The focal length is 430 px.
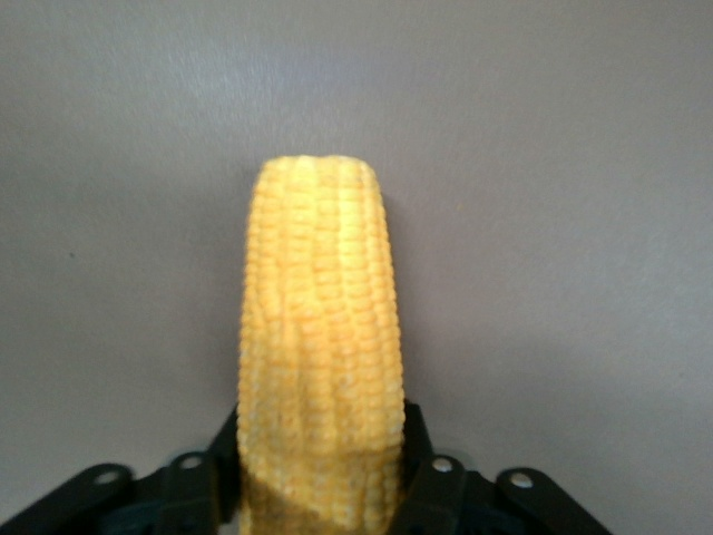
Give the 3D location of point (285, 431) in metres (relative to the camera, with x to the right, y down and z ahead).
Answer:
(-0.019, 0.043, 0.113)

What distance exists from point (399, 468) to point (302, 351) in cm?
4.5

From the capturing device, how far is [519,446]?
154 mm

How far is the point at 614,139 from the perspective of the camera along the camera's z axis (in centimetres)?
14.7

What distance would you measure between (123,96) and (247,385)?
11.0cm

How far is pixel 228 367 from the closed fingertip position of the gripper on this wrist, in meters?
0.045

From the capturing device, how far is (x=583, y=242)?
0.149 metres

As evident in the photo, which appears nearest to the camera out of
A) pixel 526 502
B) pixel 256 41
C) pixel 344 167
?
pixel 526 502

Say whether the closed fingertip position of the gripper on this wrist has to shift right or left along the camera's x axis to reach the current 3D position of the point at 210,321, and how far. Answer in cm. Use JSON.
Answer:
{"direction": "left", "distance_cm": 4.2}

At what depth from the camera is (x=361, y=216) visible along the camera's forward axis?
0.406 ft

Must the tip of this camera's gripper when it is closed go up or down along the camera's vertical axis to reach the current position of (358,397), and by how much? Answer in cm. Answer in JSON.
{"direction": "up", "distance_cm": 2.5}

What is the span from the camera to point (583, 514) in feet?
0.311

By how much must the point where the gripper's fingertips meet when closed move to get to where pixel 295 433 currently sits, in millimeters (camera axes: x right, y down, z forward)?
(-6, -17, -51)

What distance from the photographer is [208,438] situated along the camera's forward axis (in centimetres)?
15.6

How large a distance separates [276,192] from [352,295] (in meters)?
0.036

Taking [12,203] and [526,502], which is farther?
[12,203]

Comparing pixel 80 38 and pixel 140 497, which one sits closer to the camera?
pixel 140 497

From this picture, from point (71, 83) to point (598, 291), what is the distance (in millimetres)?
198

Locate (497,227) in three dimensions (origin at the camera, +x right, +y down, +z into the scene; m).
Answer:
(0.048, -0.014, 0.149)

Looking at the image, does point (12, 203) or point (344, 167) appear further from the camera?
point (12, 203)

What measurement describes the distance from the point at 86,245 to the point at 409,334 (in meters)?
0.119

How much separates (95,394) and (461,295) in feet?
0.450

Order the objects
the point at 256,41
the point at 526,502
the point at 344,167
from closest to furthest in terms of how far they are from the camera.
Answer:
1. the point at 526,502
2. the point at 344,167
3. the point at 256,41

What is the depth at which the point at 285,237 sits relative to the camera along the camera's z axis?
0.388ft

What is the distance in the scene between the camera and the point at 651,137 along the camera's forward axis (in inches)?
5.76

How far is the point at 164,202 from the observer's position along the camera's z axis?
5.94 inches

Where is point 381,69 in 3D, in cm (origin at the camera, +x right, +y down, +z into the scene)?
(0.8, -6.8, 14.6)
